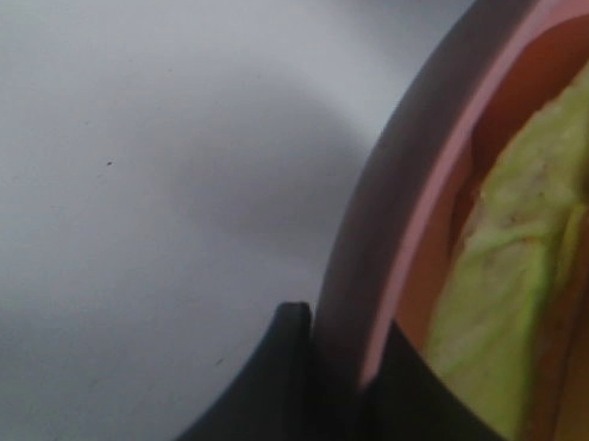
Prompt: How far does the spot at pixel column 136, row 407 lie from the point of view of this shot in cm? Answer in a sentence.
Response: The image puts the spot at pixel column 136, row 407 at a depth of 29.2 centimeters.

Prompt: How far does the spot at pixel column 29, row 321 lie from the point of view of this shot in cm? Answer in a sentence.
Response: The image puts the spot at pixel column 29, row 321 at a depth of 25.0 centimeters.

Prompt: How far does the spot at pixel column 314, row 234 lie from the point of view of this shot in cm? Answer in a sentence.
Response: The image puts the spot at pixel column 314, row 234 at a depth of 33.7 centimeters.

